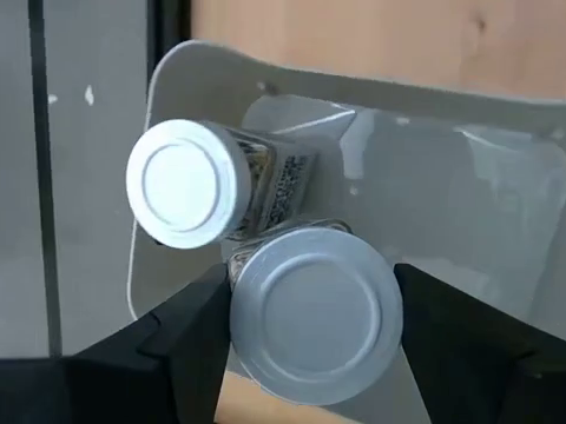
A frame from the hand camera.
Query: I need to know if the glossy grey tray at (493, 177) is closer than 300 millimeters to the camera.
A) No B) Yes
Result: B
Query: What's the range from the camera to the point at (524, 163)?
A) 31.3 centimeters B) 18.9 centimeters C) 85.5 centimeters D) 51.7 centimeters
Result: B
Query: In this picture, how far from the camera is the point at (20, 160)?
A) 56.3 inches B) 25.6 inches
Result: A
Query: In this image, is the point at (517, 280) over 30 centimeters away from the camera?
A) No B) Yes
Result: A
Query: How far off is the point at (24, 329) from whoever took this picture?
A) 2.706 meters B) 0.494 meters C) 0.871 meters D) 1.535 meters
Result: D
